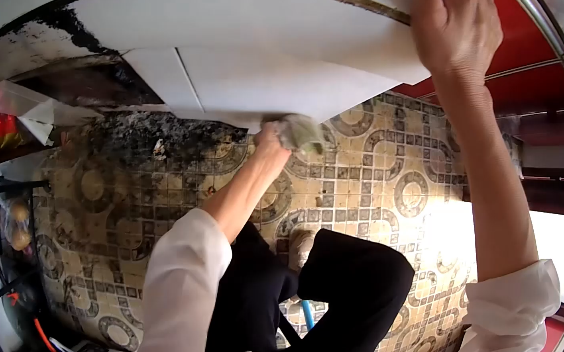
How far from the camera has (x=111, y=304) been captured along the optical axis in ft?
2.155

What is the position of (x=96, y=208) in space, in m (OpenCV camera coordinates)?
(-0.640, 0.105, 0.659)

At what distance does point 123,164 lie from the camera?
0.683 meters

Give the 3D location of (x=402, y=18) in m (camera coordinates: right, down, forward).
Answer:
(0.081, -0.110, 0.129)

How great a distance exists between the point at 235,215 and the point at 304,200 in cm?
47.8

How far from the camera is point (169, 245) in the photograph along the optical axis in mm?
274

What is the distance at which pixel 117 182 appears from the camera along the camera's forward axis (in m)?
0.672

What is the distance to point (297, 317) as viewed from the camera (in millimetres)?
806

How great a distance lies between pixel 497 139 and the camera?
0.129m

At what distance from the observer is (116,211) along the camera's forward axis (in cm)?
67.7

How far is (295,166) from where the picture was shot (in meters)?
0.798

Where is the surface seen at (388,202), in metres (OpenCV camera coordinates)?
(0.407, 0.103, 0.880)

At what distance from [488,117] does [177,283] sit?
34.2 cm

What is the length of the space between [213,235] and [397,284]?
32.3 cm

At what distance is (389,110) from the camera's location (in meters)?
0.872
